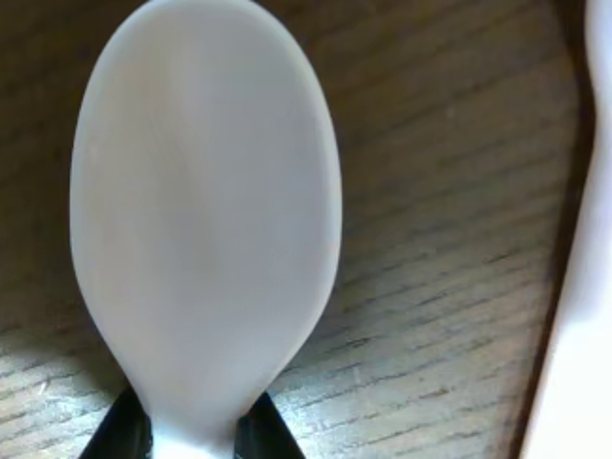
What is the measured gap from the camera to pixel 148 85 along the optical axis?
0.237 ft

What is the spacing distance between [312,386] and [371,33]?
5.3 centimetres

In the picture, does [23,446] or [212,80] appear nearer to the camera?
[212,80]

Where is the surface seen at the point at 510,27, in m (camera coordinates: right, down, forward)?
(0.023, -0.024, 0.077)

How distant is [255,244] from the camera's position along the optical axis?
0.274 feet

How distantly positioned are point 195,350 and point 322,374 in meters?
0.020

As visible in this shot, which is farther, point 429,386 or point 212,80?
point 429,386

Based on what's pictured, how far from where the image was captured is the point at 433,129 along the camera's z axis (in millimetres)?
81

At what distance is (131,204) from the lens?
0.259 ft

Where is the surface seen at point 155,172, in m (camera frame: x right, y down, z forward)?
(-0.019, -0.007, 0.077)

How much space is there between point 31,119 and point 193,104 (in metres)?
0.021

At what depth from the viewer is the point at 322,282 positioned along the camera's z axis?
3.42 inches

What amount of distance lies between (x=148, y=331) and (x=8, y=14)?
0.047 metres

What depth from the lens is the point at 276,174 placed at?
8.0cm

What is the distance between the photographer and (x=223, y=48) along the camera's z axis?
0.235 feet

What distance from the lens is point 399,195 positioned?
0.276 feet

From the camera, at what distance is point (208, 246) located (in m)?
0.083

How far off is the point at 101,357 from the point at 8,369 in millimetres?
15

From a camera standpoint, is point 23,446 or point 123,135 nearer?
point 123,135

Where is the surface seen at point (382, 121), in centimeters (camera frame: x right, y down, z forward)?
(0.9, -1.3, 7.9)

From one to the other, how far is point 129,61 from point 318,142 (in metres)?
0.025
